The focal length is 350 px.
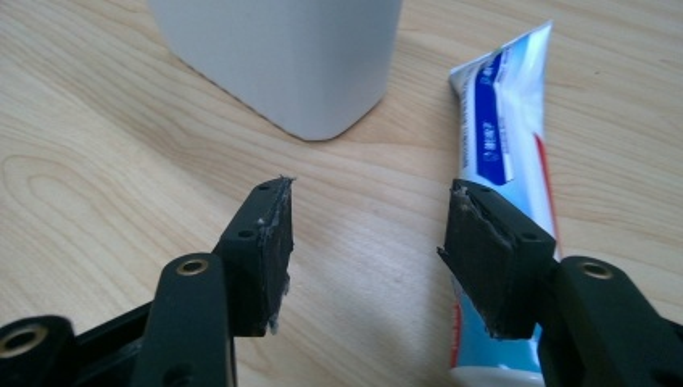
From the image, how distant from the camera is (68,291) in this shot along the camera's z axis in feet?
0.463

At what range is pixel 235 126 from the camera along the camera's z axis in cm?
19.3

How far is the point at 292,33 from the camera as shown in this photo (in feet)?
0.432

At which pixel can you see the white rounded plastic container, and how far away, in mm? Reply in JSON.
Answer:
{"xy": [282, 55], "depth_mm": 143}

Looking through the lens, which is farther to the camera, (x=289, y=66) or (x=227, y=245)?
(x=289, y=66)

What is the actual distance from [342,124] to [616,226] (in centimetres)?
14.0

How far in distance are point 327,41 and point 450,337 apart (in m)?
0.124

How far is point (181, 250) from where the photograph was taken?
15.2 centimetres

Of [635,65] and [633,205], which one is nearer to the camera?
[633,205]

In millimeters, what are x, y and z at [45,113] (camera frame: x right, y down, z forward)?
(-166, -46, 196)

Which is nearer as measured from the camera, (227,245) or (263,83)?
(227,245)

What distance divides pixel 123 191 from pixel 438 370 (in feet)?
0.529

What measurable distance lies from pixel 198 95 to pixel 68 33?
0.120 meters

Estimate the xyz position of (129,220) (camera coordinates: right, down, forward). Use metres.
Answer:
(-0.097, 0.012, 0.160)

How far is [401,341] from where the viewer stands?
134mm

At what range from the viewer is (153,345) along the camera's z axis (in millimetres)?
51

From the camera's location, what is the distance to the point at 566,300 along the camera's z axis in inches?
2.51

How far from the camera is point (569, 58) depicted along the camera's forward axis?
0.235 meters
